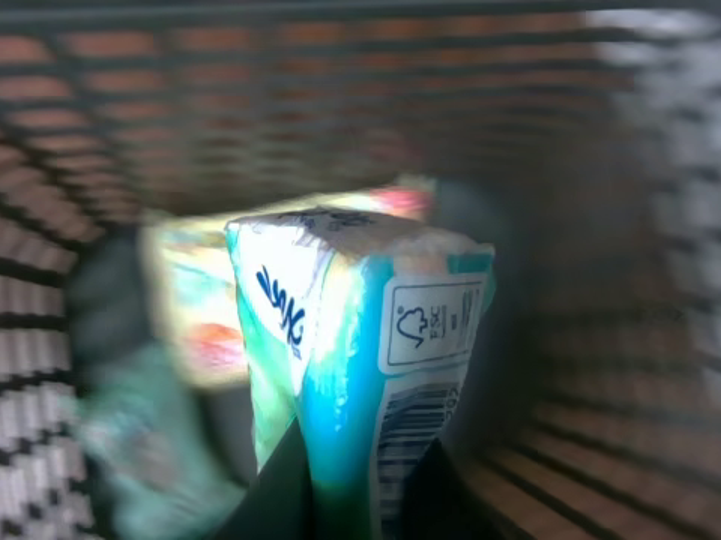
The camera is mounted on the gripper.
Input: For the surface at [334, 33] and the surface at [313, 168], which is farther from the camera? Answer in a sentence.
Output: I think the surface at [313, 168].
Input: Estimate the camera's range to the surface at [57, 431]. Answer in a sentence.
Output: The camera is 296mm from the surface at [57, 431].
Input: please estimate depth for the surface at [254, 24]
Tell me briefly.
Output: 176mm from the camera.
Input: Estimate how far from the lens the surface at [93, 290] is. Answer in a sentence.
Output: It's about 346mm away.
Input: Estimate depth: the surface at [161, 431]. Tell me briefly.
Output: Approximately 314mm.
